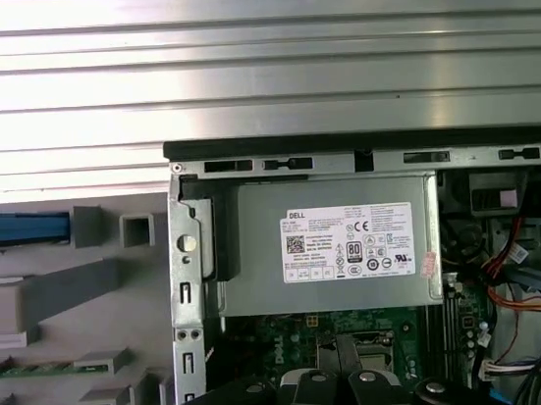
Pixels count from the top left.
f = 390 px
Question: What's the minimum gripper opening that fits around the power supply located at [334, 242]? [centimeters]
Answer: 7.5

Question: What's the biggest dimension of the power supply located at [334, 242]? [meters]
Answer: 0.115

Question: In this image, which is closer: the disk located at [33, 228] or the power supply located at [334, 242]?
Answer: power supply

